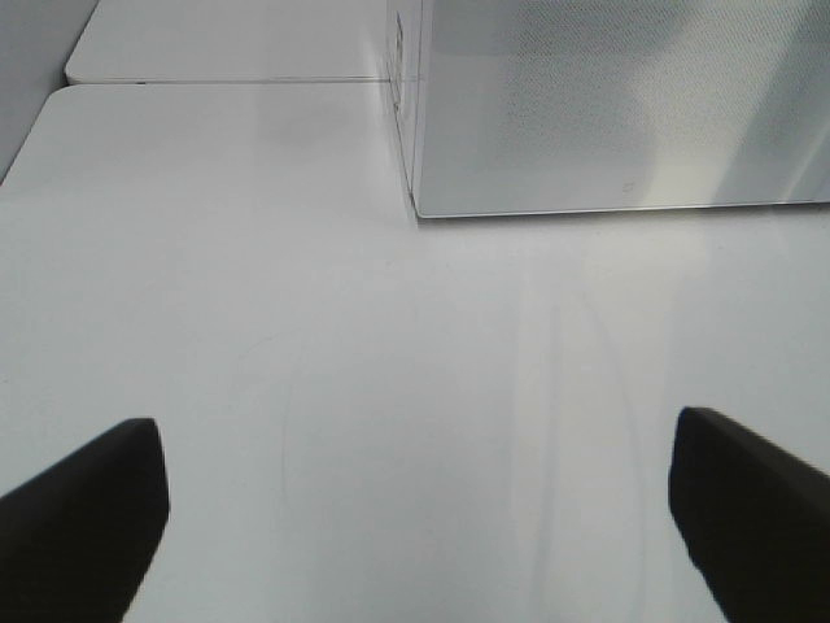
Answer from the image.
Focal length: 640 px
Projected onto the approach axis, the distance from the fingertips to the microwave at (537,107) comes to 0.373 metres.
To point straight at the microwave, the robot's hand shifts in its camera picture up.
To grasp the microwave, the jaws have to slide right.
